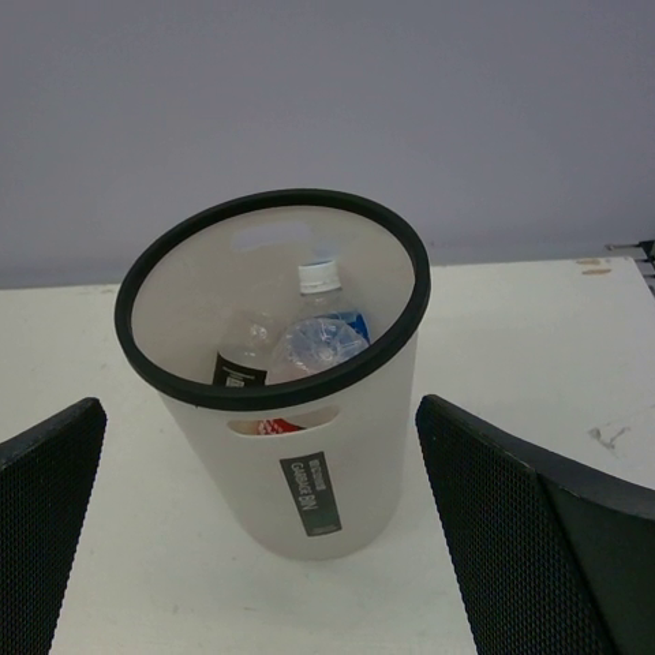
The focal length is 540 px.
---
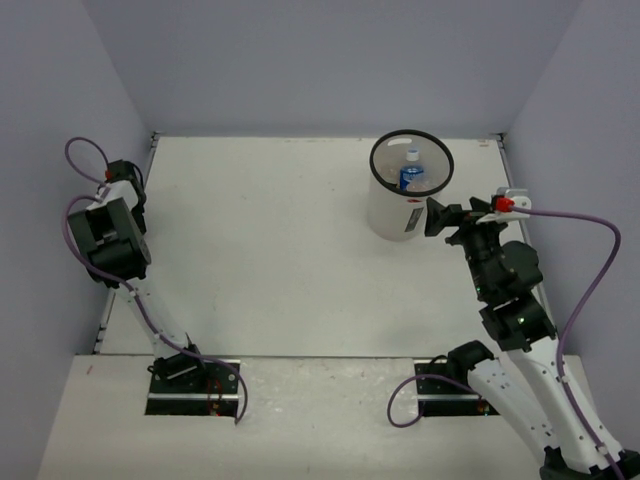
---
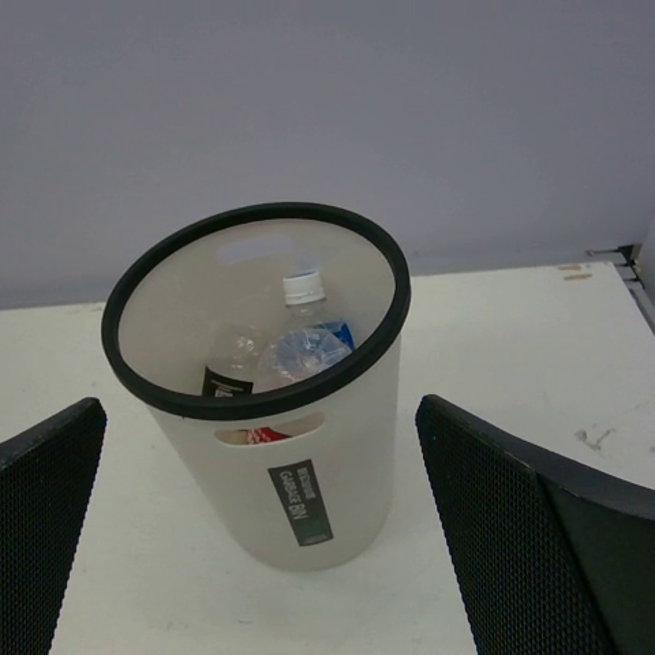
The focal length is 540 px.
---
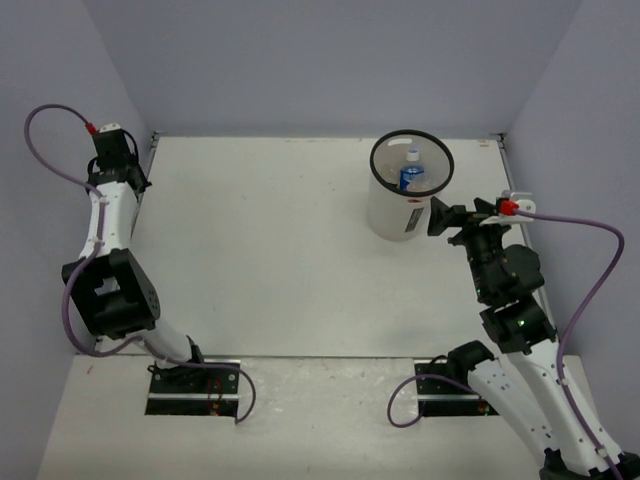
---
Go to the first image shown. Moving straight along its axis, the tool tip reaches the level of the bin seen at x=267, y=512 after 2.6 in.
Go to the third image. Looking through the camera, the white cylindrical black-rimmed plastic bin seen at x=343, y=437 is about 12.4 in away.
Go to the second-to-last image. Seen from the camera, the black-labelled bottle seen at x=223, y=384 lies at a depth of 16.7 in.
